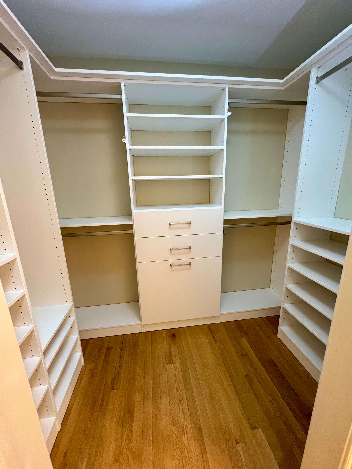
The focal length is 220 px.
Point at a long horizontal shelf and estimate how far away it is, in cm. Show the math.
Pixel: (173, 122)
Endpoints: (127, 121), (223, 120)
Size in the image = √((223 - 127)² + (121 - 120)²) = 96 px
Actual size ≈ 72.8 cm
Depth = focal length · actual size / size in the image = 220 · 72.8 / 96 = 166.8 cm
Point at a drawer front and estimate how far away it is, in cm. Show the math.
Pixel: (177, 222)
Endpoints: (133, 225), (223, 220)
Size in the image = √((223 - 133)² + (225 - 220)²) = 90 px
Actual size ≈ 70.2 cm
Depth = focal length · actual size / size in the image = 220 · 70.2 / 90 = 171.6 cm
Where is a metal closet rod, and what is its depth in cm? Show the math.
Pixel: (95, 233)
Endpoints: (62, 235), (133, 231)
Size in the image = √((133 - 62)² + (235 - 231)²) = 71 px
Actual size ≈ 54.6 cm
Depth = focal length · actual size / size in the image = 220 · 54.6 / 71 = 169.2 cm
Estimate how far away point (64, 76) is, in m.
1.448
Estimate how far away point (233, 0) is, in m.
1.290
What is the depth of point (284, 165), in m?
2.093
